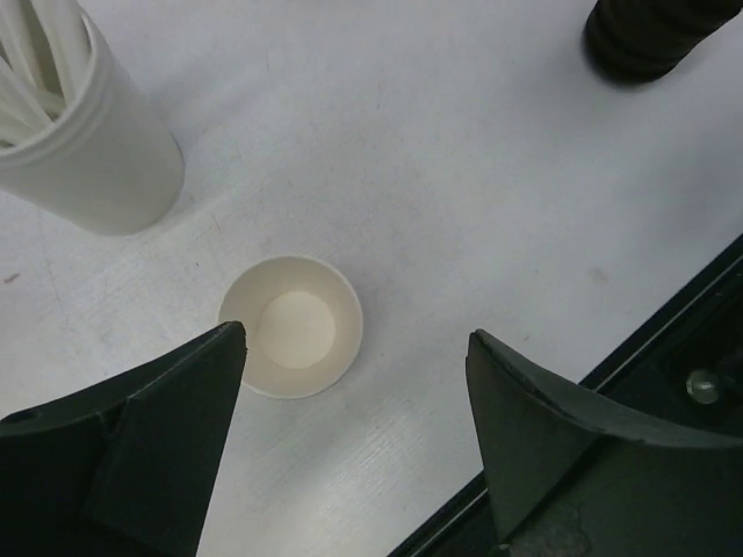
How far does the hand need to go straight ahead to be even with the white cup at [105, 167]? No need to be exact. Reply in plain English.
14 cm.

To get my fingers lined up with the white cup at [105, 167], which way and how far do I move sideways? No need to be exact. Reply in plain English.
Roughly 15 cm to the left for the white cup at [105, 167].

